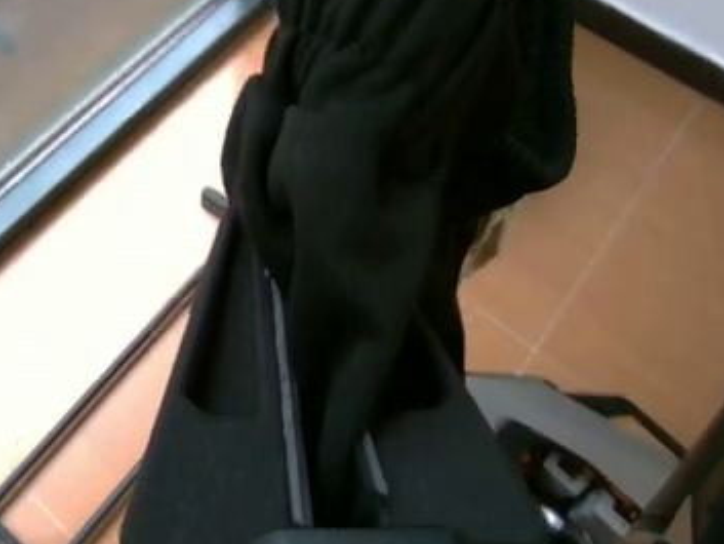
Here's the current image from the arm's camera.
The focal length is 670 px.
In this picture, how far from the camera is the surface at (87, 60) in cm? 123.9 cm
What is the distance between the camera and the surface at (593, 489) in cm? 111.5 cm
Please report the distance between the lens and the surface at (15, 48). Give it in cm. 106.5 cm
